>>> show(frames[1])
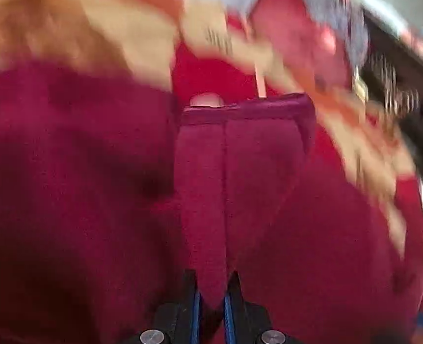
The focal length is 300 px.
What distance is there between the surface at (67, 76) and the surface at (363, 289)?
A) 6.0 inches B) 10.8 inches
B
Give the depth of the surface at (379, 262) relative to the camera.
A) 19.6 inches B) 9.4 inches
B
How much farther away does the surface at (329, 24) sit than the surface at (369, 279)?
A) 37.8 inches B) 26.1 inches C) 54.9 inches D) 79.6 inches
B
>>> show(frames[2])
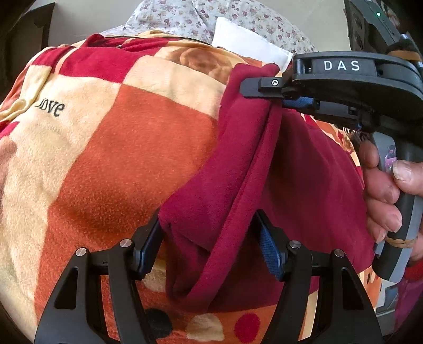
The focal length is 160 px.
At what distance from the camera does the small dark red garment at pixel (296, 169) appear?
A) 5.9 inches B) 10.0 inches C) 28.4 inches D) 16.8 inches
A
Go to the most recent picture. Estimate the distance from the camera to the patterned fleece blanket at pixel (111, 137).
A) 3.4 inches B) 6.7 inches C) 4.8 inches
C
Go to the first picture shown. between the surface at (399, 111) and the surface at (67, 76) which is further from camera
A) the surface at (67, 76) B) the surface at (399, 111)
B
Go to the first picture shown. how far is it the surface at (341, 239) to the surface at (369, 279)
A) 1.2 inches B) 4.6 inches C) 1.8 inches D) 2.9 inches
C
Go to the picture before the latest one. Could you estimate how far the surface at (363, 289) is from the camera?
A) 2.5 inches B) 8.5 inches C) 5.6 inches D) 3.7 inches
B
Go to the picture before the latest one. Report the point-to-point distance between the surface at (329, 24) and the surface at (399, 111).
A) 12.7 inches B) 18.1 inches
B
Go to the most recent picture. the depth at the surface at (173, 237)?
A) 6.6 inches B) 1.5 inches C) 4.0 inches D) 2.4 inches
C
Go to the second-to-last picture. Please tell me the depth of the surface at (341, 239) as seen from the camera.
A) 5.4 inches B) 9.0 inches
B
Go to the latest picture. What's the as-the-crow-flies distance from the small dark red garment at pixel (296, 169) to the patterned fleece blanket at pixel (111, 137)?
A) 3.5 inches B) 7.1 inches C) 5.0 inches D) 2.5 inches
B
